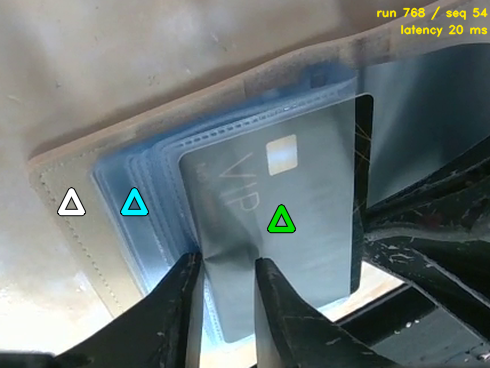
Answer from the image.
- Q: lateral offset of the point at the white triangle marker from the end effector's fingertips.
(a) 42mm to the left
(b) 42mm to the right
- a
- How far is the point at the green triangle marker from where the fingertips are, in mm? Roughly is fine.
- 23mm
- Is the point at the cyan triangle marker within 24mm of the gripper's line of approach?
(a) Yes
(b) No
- b
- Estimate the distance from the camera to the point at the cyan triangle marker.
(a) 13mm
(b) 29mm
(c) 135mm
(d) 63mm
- c
